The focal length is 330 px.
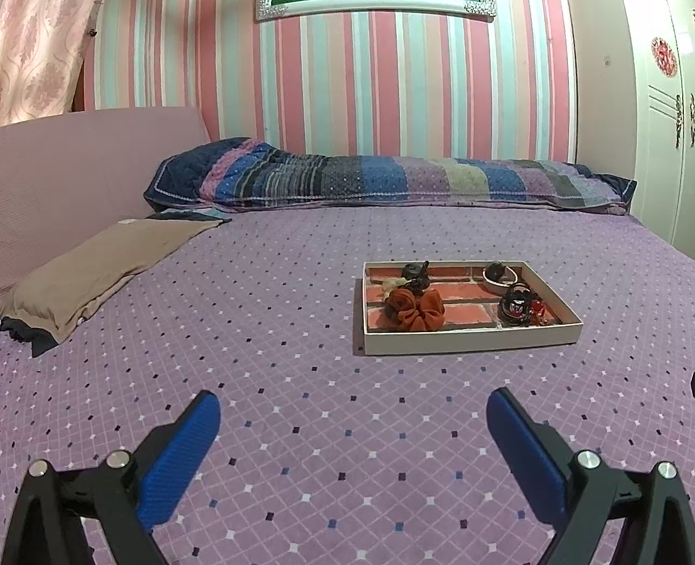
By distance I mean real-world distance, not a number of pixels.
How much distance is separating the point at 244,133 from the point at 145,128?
660 millimetres

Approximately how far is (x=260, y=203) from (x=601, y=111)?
182.7 centimetres

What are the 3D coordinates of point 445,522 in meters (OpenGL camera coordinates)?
(0.080, -0.194, -0.207)

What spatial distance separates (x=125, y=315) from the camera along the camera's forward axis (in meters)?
0.540

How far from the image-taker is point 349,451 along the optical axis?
0.284 metres

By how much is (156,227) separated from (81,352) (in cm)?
62.8

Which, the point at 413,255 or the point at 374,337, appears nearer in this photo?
the point at 374,337

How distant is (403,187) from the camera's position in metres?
1.189

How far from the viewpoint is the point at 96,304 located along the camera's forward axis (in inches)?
22.25

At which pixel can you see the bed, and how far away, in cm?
(298, 414), 33.1 cm

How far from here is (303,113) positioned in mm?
1689

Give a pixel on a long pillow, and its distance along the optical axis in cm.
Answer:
(394, 177), 120.2 cm

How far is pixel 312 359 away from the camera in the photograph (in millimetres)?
420

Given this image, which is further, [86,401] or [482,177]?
[482,177]

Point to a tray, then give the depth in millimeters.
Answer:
[468, 340], 410 millimeters

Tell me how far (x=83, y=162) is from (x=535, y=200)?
1.769 meters

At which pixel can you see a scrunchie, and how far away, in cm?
[418,310], 46.1 cm

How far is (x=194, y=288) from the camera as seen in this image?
633 mm

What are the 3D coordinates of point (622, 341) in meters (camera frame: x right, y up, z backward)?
(0.451, -0.092, -0.393)

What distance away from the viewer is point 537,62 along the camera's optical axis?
1373mm
